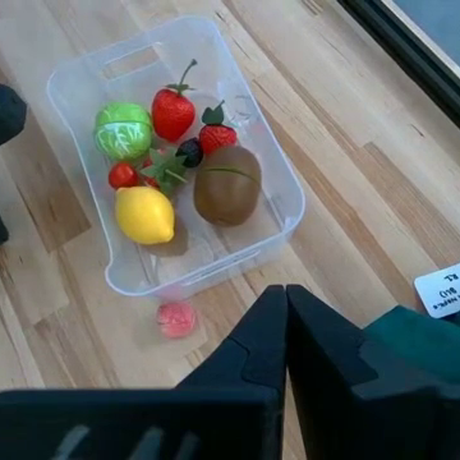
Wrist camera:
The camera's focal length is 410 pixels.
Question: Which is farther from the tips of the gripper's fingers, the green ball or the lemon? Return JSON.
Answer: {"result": "green ball"}

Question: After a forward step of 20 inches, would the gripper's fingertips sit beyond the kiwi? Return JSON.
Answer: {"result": true}

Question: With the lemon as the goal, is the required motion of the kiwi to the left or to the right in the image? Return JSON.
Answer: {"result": "left"}

